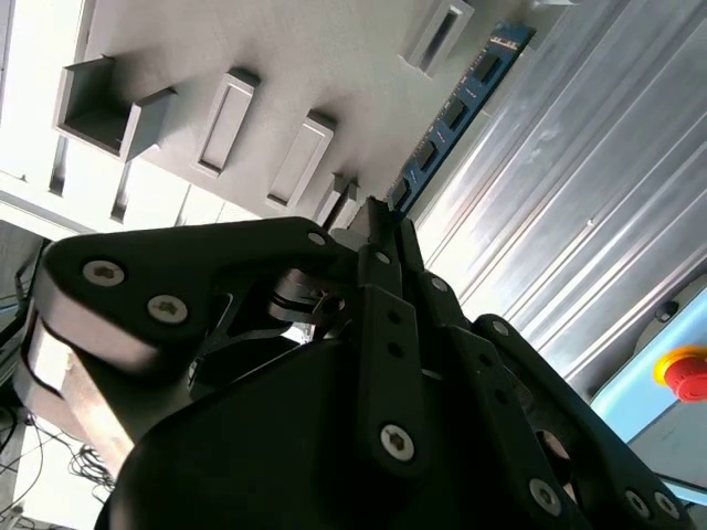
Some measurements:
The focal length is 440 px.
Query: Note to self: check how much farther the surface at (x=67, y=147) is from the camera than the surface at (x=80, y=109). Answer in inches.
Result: Approx. 1.8 in.
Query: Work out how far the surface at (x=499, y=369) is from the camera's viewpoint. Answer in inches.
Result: Approx. 3.7 in.
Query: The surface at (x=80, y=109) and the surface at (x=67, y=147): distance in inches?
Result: Approx. 2.3 in.
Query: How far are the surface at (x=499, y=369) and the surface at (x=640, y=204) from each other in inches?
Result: Approx. 9.7 in.
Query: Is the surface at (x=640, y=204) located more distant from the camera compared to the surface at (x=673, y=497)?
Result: Yep.
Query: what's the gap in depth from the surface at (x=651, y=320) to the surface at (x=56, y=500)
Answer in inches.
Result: Approx. 57.0 in.
